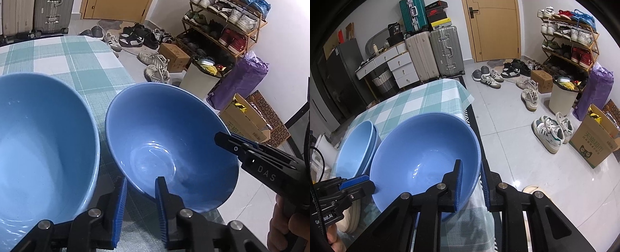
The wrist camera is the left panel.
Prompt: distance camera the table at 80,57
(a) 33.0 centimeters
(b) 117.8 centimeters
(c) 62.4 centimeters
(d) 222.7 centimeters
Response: (a) 33.0 centimeters

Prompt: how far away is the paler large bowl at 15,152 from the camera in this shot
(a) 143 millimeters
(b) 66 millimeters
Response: (a) 143 millimeters

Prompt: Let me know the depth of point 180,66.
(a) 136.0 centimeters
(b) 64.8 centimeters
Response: (a) 136.0 centimeters

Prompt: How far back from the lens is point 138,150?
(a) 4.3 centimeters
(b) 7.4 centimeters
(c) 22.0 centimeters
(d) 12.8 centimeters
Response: (c) 22.0 centimeters

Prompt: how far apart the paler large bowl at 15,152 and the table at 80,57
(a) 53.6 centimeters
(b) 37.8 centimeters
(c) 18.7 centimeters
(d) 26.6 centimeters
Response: (d) 26.6 centimeters

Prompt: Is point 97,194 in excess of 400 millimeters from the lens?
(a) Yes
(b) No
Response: (b) No

